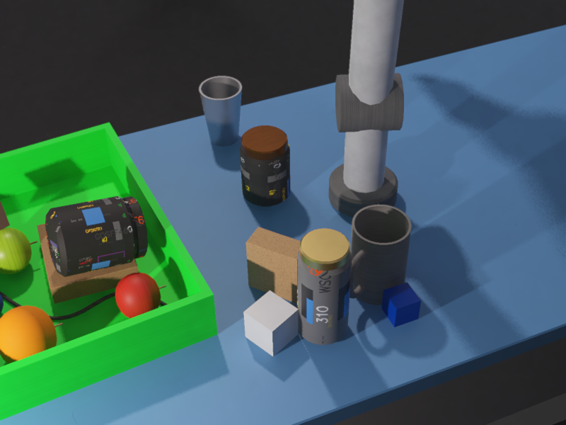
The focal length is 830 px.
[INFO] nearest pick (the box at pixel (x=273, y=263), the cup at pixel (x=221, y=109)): The box
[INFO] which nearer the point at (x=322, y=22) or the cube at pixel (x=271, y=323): The cube at pixel (x=271, y=323)
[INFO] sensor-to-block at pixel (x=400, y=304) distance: 104.7 cm
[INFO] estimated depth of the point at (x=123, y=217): 105.4 cm
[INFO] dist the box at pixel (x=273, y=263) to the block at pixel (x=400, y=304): 16.9 cm
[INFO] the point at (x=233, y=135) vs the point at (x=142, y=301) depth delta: 30.2 cm
